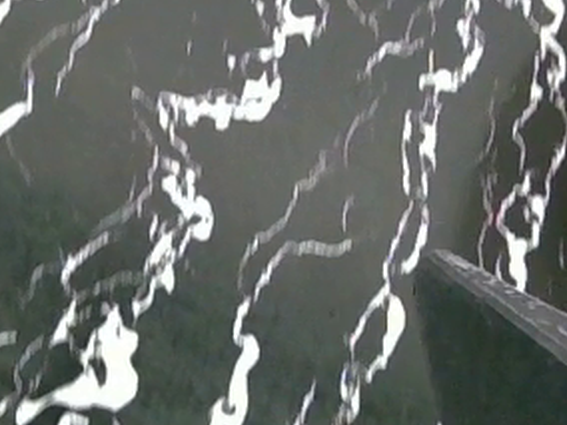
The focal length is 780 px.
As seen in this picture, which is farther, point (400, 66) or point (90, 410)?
point (400, 66)

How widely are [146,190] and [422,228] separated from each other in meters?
0.135

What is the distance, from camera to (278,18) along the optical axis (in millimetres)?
401

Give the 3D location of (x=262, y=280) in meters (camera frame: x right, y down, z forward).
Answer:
(-0.010, 0.030, 0.350)

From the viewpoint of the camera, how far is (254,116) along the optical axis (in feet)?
1.236

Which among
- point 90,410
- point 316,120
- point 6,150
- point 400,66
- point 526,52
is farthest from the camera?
point 526,52

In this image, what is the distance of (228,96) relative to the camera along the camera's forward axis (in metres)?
0.376

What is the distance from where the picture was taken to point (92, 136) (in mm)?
346

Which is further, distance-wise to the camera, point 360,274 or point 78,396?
point 360,274

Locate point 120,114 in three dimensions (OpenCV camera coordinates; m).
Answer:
(-0.076, -0.045, 0.354)

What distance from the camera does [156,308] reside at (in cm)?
32.9

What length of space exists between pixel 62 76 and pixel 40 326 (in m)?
0.116

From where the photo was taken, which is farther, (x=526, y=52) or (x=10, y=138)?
(x=526, y=52)

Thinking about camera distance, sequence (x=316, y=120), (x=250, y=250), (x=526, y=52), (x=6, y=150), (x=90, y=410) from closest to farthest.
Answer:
1. (x=90, y=410)
2. (x=6, y=150)
3. (x=250, y=250)
4. (x=316, y=120)
5. (x=526, y=52)

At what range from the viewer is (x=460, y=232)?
392 mm

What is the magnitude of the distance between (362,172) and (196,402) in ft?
0.452

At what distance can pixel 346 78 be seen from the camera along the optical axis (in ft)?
1.320

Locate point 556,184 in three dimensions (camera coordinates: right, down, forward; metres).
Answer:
(0.141, -0.015, 0.422)

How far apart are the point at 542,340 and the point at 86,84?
29.0 cm

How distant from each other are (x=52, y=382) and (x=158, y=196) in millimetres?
92

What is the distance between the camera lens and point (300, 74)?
0.394m

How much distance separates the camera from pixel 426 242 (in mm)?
384

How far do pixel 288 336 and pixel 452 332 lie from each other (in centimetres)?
21.3
